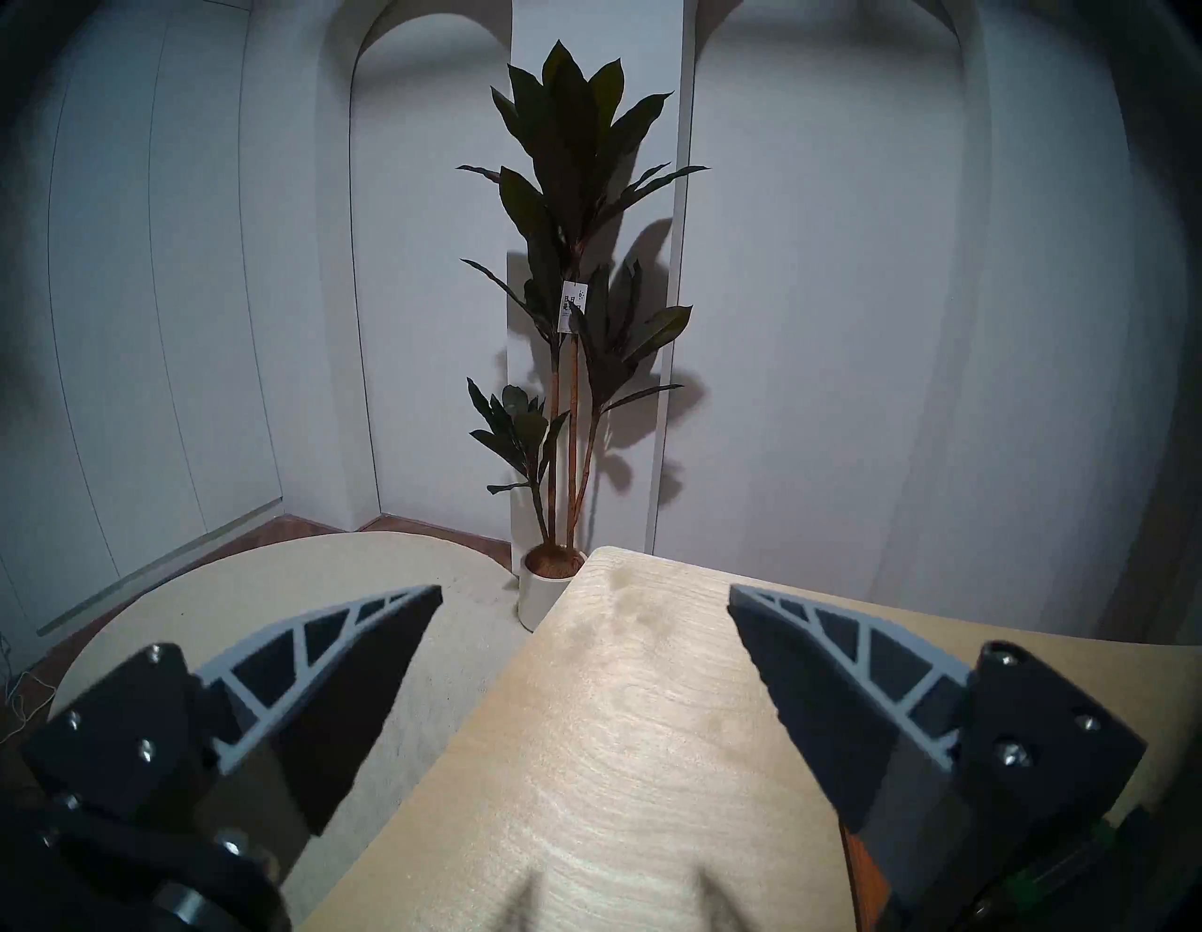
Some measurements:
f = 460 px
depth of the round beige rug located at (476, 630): 1388 millimetres
